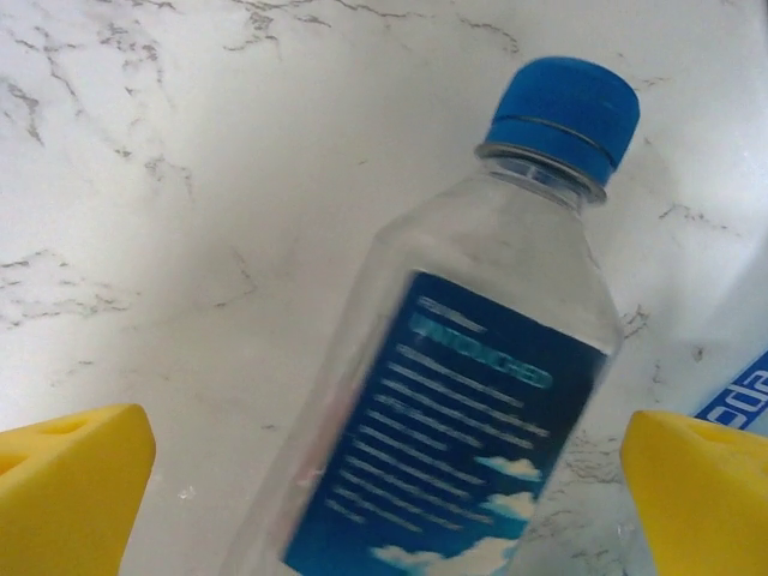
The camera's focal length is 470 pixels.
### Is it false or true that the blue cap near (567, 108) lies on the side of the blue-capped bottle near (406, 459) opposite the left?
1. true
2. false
1

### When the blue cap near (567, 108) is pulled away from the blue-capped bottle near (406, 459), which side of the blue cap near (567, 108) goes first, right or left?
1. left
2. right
2

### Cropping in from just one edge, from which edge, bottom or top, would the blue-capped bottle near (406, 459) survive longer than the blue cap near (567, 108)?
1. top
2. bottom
1

